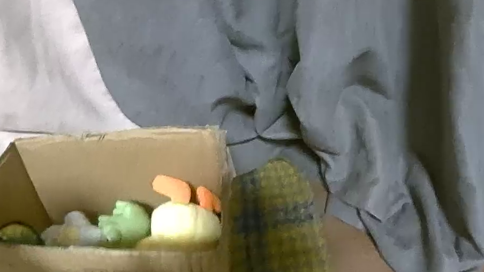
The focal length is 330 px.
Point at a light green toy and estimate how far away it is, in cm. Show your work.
Position in the image: (128, 224)
Edges: (105, 238), (145, 209)
Apparent size = √((145 - 105)² + (238 - 209)²) = 49 px
Actual size ≈ 4.9 cm
Distance from the camera = focal length · actual size / apparent size = 330 · 4.9 / 49 = 33.0 cm
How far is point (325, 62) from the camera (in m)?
0.270
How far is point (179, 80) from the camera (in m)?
0.349
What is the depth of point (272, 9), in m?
0.326
